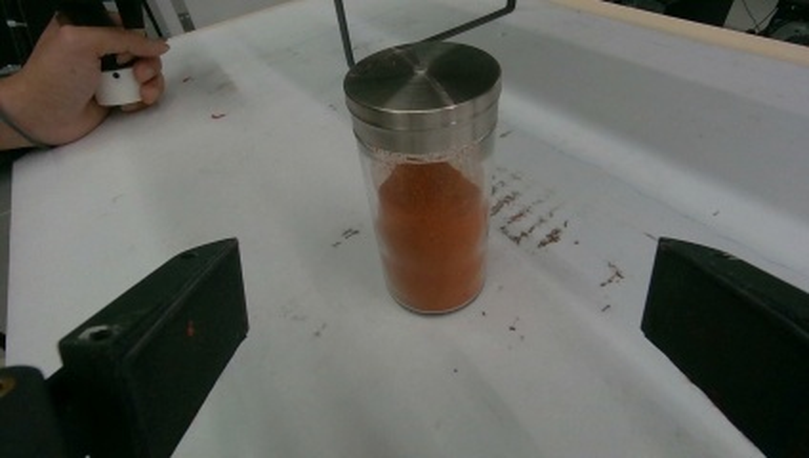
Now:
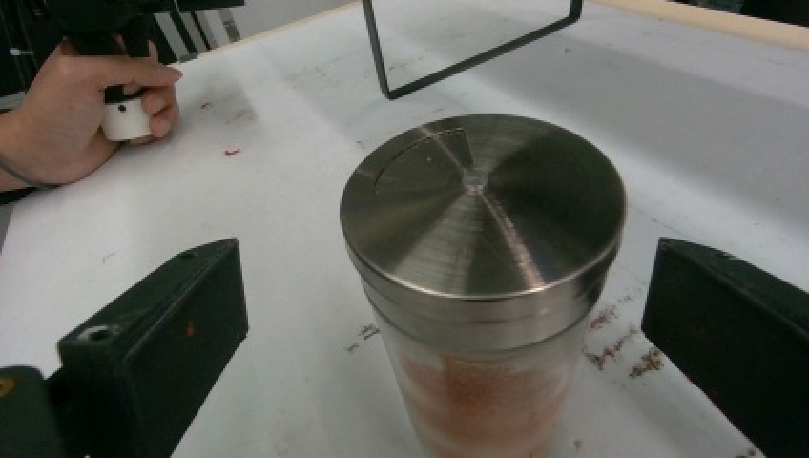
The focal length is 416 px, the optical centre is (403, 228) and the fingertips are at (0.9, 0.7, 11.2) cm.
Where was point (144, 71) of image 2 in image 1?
[137, 42]
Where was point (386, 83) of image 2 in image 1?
[352, 57]
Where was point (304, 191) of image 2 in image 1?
[287, 143]
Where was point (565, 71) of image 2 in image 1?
[501, 50]
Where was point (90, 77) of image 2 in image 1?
[91, 44]
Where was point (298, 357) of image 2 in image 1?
[294, 253]
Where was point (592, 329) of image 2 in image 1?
[512, 221]
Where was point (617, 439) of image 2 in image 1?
[527, 283]
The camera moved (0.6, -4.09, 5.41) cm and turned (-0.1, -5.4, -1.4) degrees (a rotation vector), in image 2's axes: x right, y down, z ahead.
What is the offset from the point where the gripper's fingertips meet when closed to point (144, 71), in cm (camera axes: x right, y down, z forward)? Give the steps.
In image 1: (137, 42)
Lens distortion: small
With the camera's turn undone = (137, 42) rotated by (0.1, 5.4, 1.4) degrees = (193, 45)
Disparity in x = 193 - 144 = 49 px
Pixels from centre = 193 - 403 = -210 px
Depth = (focal length × move right - pixels from centre × move ahead) / disparity = (416 × 0.6 - (-210) × 5.41) / 49 = (249.6 - (-1136.1)) / 49 = 1385.7 / 49 = 28.3 cm
Right of the camera ≈ -17.8 cm
Down from the camera ≈ -10.8 cm
Offset = (right, down, depth) - fingertips = (-17.8, -10.8, 28.3) - (0.9, 0.7, 11.2) = (-18.7, -11.5, 17.1) cm
Between the fingers? no
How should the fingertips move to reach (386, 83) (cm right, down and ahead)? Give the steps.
In image 1: (352, 57)
Lens distortion: small
With the camera's turn undone = (352, 57) rotated by (0.1, 5.4, 1.4) degrees = (396, 57)
Disparity in y = 57 - 83 = -26 px
Pixels from centre = 57 - 228 = -171 px
Depth = (focal length × move down - pixels from centre × move ahead) / disparity = (416 × (-4.09) - (-171) × 5.41) / (-26) = (-1701.44 - (-925.11)) / (-26) = -776.33 / (-26) = 29.9 cm
Right of the camera = (x - centre x) × depth / focal length = (386 - 403) × 29.9 / 416 = -1.2 cm
Down from the camera = (y - centre y) × depth / focal length = (83 - 228) × 29.9 / 416 = -10.4 cm
Offset = (right, down, depth) - fingertips = (-1.2, -10.4, 29.9) - (0.9, 0.7, 11.2) = (-2.1, -11.1, 18.7) cm
Between the fingers? no
